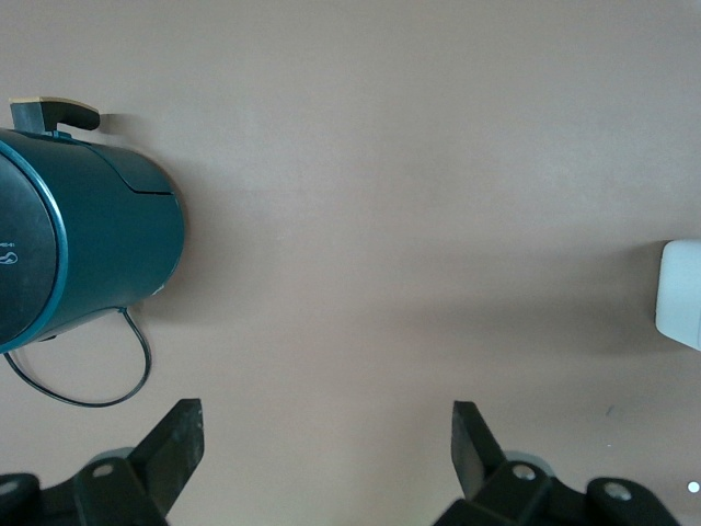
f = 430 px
the lid at column 27, row 240 fingertip range (metres) = 0.354
